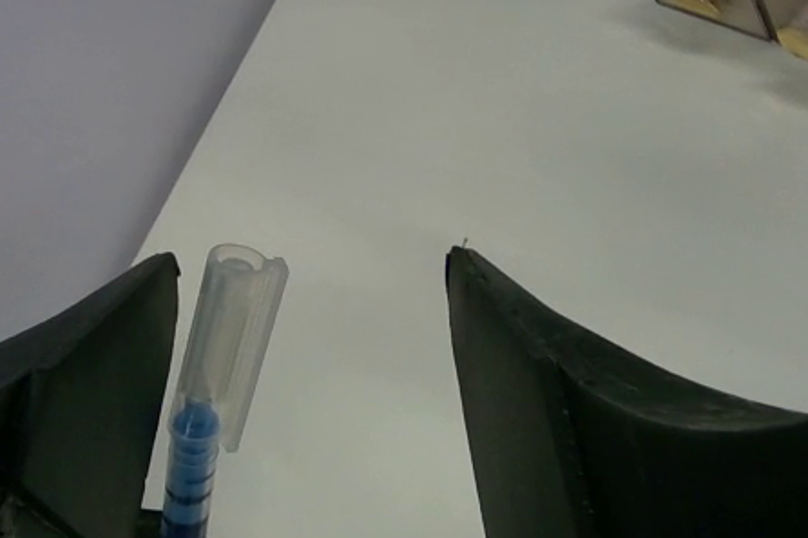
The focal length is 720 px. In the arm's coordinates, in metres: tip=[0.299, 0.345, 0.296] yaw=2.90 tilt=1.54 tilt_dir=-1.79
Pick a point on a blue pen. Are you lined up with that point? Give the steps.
Blue pen: at (243, 287)
Spot straight below the gripper: (705, 506)
Offset right in the picture ≈ 0.000 m
Offset up in the picture ≈ -0.011 m, ignoring height (the point only appears above the landing spot because of the viewpoint)
Picture right, in the arm's axes = (cos(yaw), sin(yaw)) = (cos(2.90), sin(2.90)) = (-0.971, 0.239)
Picture up, in the arm's axes = (-sin(yaw), cos(yaw)) = (-0.239, -0.971)
Move = offset right × picture right + offset up × picture up = 0.000 × (-0.971, 0.239) + (-0.011) × (-0.239, -0.971) = (0.003, 0.011) m
Goal = tip + move = (0.299, 0.345) + (0.003, 0.011) = (0.302, 0.356) m
Length of the move = √(0.003² + 0.011²) = 0.011 m
Lined up (within 0.02 m)? 0.011 < 0.02, so yes
